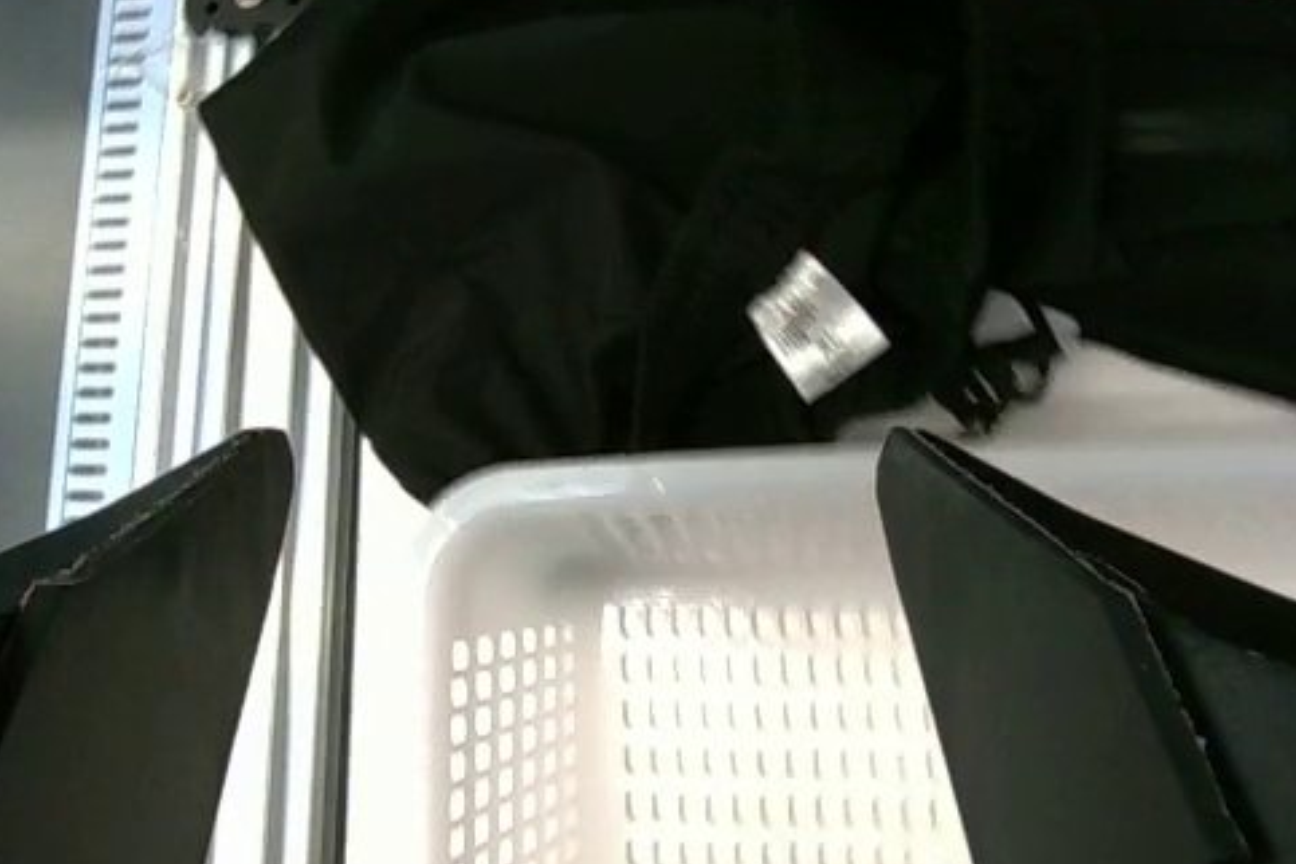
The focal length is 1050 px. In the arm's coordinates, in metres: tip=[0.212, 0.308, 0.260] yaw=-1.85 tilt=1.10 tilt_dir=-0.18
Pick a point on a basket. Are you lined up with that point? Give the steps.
Basket: at (680, 755)
Going straight down, the gripper lands at: (689, 499)
Offset right in the image: about -0.016 m
Offset up in the image: about -0.086 m
Image right, in the arm's axes = (cos(yaw), sin(yaw)) = (cos(-1.85), sin(-1.85)) = (-0.276, -0.961)
Image up, in the arm's axes = (-sin(yaw), cos(yaw)) = (0.961, -0.276)
Move = offset right * image right + offset up * image up = -0.016 * (-0.276, -0.961) + (-0.086) * (0.961, -0.276) = (-0.078, 0.039) m
Target = tip + move = (0.212, 0.308) + (-0.078, 0.039) = (0.134, 0.347) m
Distance to move = sqrt((-0.078)^2 + 0.039^2) = 0.087 m
Lined up (within 0.02 m)? 0.087 >= 0.02, so no
